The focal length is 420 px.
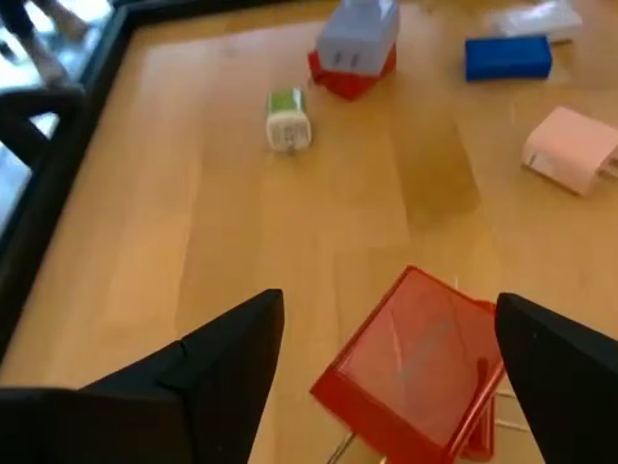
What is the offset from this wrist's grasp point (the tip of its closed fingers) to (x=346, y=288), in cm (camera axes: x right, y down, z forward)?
(0.1, 1.1, 12.7)

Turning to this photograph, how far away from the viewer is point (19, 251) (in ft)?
0.919

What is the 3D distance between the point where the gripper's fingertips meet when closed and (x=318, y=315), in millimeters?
124

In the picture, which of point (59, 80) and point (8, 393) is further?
point (59, 80)

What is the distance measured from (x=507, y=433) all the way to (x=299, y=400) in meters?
0.098

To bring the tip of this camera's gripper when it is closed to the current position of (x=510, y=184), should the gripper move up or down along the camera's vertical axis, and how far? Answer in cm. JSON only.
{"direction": "up", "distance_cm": 5.0}

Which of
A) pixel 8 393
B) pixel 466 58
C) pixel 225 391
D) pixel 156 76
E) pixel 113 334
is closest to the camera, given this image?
pixel 8 393

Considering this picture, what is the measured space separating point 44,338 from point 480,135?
30.3cm

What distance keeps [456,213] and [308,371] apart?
128 mm

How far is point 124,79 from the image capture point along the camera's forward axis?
0.405m

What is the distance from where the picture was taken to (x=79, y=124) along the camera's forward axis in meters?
0.352

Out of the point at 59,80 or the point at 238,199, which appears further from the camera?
the point at 59,80

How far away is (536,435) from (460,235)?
16.7 cm

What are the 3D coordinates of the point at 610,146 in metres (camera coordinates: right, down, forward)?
(0.173, -0.049, 0.222)

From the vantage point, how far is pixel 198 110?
356 millimetres

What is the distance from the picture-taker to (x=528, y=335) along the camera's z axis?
85mm

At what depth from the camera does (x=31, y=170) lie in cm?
32.3

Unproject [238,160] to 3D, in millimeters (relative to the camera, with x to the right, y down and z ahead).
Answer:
(-50, -52, 312)

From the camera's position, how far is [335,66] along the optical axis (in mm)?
301

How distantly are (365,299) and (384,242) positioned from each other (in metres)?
0.039

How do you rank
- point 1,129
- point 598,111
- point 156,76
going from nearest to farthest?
point 598,111 < point 1,129 < point 156,76

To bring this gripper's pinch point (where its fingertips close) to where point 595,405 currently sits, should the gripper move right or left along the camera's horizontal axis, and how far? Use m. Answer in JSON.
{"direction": "right", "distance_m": 0.027}

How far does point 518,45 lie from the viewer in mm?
302

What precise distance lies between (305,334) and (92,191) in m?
0.204

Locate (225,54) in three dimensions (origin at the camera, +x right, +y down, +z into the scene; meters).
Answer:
(-0.076, -0.165, 0.398)

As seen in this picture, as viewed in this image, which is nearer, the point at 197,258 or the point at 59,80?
the point at 197,258

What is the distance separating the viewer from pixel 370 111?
1.038ft
